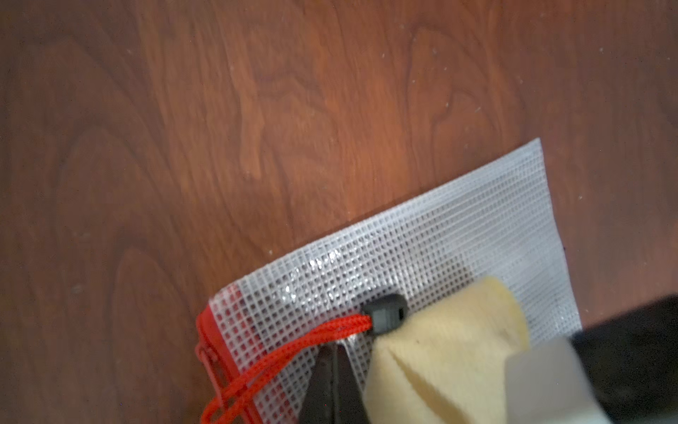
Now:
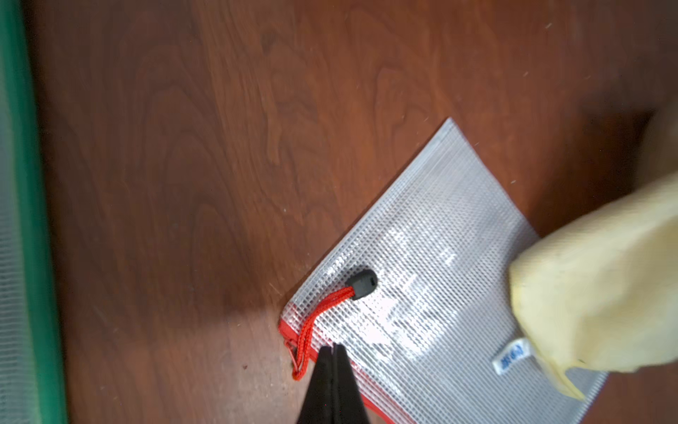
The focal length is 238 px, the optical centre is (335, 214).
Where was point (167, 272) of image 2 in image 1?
[65, 370]
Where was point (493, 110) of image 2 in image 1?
[562, 99]
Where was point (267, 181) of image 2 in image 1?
[242, 205]
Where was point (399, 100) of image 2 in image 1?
[442, 79]
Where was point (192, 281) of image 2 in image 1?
[114, 379]
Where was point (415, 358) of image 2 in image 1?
out of view
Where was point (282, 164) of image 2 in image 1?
[266, 178]
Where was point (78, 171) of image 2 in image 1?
out of view
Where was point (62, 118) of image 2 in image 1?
out of view
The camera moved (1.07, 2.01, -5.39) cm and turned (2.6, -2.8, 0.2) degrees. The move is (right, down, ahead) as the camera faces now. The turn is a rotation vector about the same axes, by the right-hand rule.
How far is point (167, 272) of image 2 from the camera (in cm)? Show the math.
Match in image 1: (65, 370)
Lens distortion: small, but non-square pixels can throw off triangulation
Depth by eye ≈ 13.1 cm
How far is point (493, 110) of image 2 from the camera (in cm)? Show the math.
Match in image 1: (562, 99)
Lens distortion: small
With the camera's turn undone = (562, 99) rotated by (-2.6, 2.8, -0.2) degrees = (580, 106)
Disparity in x = 580 - 493 = 87 px
Pixels from centre = 580 - 335 = 245 px
Depth = (focal length · move right - pixels from centre · move ahead) / disparity = (238 · 1.07 - 245 · (-5.39)) / 87 = (254.66 - (-1320.55)) / 87 = 1575.21 / 87 = 18.1 cm
